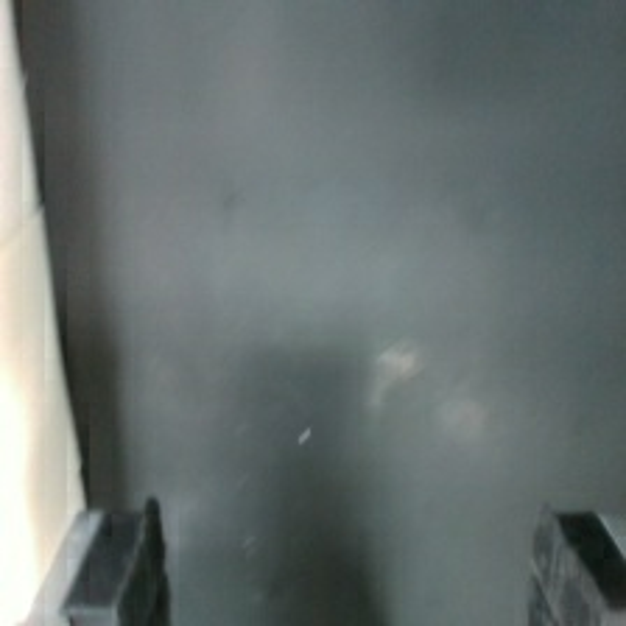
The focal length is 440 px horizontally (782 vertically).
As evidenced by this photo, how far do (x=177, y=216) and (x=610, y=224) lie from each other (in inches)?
4.60

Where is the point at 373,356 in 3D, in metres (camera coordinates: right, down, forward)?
(0.017, 0.008, 0.132)

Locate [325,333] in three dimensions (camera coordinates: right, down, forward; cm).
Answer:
(0.2, 0.4, 13.0)

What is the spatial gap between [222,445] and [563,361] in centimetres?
10.5

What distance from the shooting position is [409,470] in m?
0.143

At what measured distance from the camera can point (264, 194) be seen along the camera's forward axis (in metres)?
0.118

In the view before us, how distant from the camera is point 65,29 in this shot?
108 millimetres

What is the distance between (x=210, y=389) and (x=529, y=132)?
0.098m

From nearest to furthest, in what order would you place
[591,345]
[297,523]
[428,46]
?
[428,46] < [591,345] < [297,523]

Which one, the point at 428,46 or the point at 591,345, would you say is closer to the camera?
the point at 428,46

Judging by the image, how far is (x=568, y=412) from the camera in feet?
0.445

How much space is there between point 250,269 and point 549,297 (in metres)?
0.085

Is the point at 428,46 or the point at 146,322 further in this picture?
the point at 146,322

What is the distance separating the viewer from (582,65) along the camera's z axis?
0.354 feet

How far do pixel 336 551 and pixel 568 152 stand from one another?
0.326 ft

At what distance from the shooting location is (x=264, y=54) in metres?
0.109

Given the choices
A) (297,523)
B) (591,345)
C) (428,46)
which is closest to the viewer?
(428,46)

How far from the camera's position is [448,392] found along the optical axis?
13.5 centimetres

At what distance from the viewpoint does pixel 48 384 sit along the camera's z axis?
0.133m

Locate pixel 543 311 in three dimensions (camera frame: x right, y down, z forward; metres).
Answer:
(0.065, 0.001, 0.126)

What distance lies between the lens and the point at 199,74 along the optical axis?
110 mm

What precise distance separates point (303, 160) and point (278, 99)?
0.011 metres

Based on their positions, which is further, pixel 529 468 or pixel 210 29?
pixel 529 468
